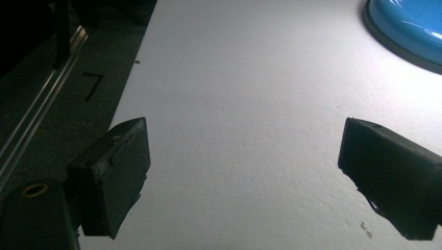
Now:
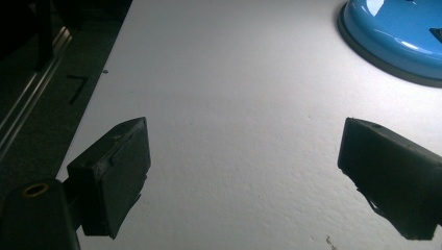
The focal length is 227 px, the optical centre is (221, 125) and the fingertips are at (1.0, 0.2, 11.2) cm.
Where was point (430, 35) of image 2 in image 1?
out of view
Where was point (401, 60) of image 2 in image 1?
[431, 52]
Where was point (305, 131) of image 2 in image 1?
[335, 121]
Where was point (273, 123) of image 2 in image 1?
[302, 112]
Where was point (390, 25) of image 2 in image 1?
[419, 16]
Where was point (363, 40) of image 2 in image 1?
[390, 31]
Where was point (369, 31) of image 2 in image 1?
[397, 23]
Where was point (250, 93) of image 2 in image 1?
[278, 84]
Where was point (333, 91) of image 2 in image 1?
[360, 82]
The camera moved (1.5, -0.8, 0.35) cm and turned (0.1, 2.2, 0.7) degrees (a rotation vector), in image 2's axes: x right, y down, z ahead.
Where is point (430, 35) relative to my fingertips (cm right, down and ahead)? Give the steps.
Match in image 1: out of view, so can't triangulate
Estimated depth ≈ 20.3 cm
Right of the camera ≈ 18.9 cm
Down from the camera ≈ -8.1 cm
From the fingertips = (right, down, depth) − fingertips = (18.9, -8.1, 20.3) − (1.0, 0.2, 11.2) = (17.9, -8.3, 9.1) cm
Between the fingers? no
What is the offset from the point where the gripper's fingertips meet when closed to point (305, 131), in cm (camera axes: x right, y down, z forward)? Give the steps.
Match in image 1: (335, 121)
Lens distortion: small
Corrected for the turn = (335, 121) rotated by (-0.1, -2.2, -0.7) degrees = (324, 120)
Shift in x = 324 − 305 = 19 px
Pixels from centre = 324 − 221 = 103 px
Depth = (focal length × move right − pixels from centre × move ahead) ÷ shift = (227 × 1.5 − 103 × 0.35) ÷ 19 = (340.5 − 36.05) ÷ 19 = 304.45 ÷ 19 = 16.0 cm
Right of the camera = (x − centre x) × depth ÷ focal length = (305 − 221) × 16.0 ÷ 227 = 5.9 cm
Down from the camera = (y − centre y) × depth ÷ focal length = (131 − 125) × 16.0 ÷ 227 = 0.4 cm
From the fingertips = (right, down, depth) − fingertips = (5.9, 0.4, 16.0) − (1.0, 0.2, 11.2) = (4.9, 0.2, 4.8) cm
Between the fingers? no
